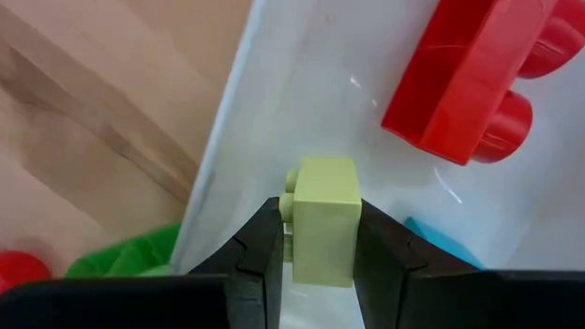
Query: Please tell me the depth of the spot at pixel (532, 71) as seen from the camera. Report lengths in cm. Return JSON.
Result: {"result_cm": 10.1}
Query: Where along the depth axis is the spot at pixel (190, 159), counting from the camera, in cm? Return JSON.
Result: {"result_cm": 13.6}
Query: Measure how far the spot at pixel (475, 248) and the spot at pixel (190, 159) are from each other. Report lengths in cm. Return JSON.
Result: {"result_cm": 13.9}
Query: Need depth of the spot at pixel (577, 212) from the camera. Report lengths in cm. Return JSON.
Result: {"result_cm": 13.8}
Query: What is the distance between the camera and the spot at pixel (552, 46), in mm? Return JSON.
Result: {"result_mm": 93}
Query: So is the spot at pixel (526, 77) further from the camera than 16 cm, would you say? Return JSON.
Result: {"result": false}
